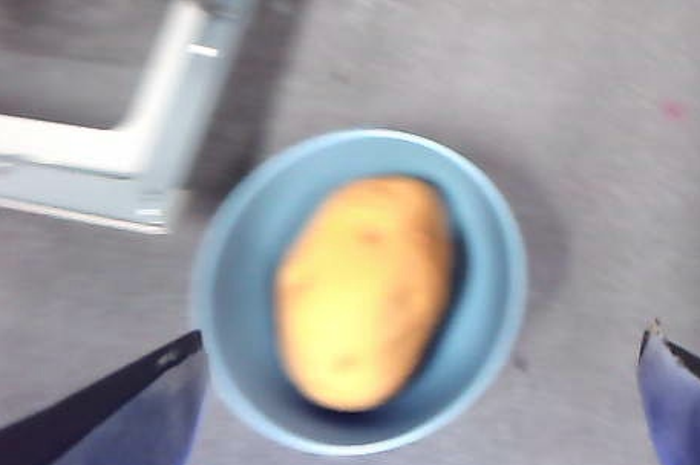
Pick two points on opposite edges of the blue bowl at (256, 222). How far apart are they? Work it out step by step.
True span ≈ 12.3 cm
Edges: (316, 139), (407, 442)
Span in the image = √((407 - 316)² + (442 - 139)²) = 316 px
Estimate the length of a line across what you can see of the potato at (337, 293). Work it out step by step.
True span ≈ 6.7 cm
Edges: (276, 293), (449, 293)
Span in the image = 449 - 276 = 173 px
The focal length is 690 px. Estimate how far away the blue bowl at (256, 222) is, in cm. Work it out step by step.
Depth = focal length × true span / span in the image = 690 × 12.3 / 316 = 26.9 cm
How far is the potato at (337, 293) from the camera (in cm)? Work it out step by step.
Depth = focal length × true span / span in the image = 690 × 6.7 / 173 = 26.7 cm
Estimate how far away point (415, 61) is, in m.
0.346
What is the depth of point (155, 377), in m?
0.085
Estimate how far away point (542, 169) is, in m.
0.317
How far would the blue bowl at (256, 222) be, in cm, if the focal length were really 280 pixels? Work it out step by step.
Depth = focal length × true span / span in the image = 280 × 12.3 / 316 = 10.9 cm
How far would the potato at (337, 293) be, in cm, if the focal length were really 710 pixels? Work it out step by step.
Depth = focal length × true span / span in the image = 710 × 6.7 / 173 = 27.5 cm
